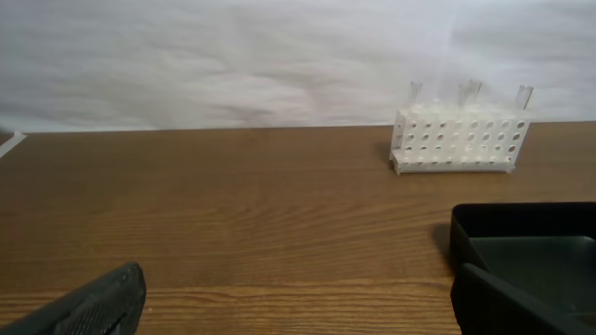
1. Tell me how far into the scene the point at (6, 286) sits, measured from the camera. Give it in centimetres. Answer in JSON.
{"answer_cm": 30.5}
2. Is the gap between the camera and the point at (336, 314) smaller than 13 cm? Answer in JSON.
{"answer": false}
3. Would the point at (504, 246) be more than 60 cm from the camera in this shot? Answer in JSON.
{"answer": false}
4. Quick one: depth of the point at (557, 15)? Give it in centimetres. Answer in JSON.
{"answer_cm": 54.3}
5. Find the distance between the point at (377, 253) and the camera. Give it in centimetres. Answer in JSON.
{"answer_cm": 33.7}
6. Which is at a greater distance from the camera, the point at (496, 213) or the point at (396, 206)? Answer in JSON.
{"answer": "point at (396, 206)"}
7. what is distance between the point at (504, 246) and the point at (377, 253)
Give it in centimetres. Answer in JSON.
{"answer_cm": 14.1}
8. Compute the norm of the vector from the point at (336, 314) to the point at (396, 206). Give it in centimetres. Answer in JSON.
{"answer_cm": 17.9}
